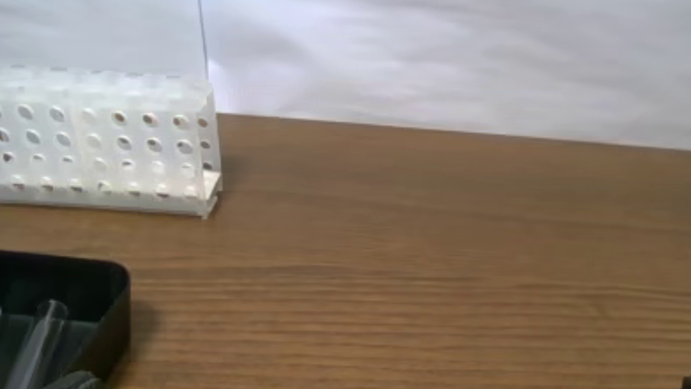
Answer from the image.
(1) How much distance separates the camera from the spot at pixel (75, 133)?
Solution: About 45.0 cm
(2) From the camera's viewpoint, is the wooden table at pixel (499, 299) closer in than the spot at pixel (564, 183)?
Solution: Yes
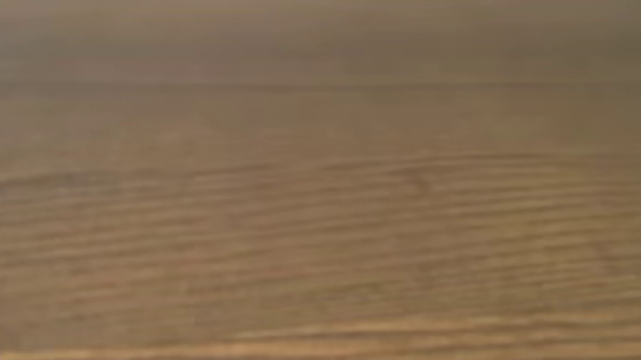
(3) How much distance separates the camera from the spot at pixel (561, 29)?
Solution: About 58.6 cm
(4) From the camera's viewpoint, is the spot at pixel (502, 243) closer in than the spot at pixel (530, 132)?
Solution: Yes
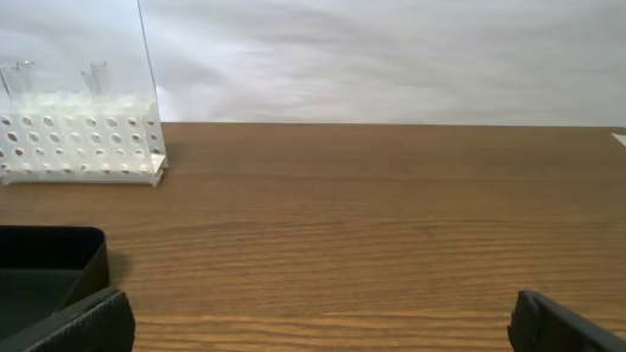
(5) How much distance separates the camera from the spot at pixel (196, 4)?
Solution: About 55.0 cm
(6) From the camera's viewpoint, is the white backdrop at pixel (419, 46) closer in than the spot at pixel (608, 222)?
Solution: No
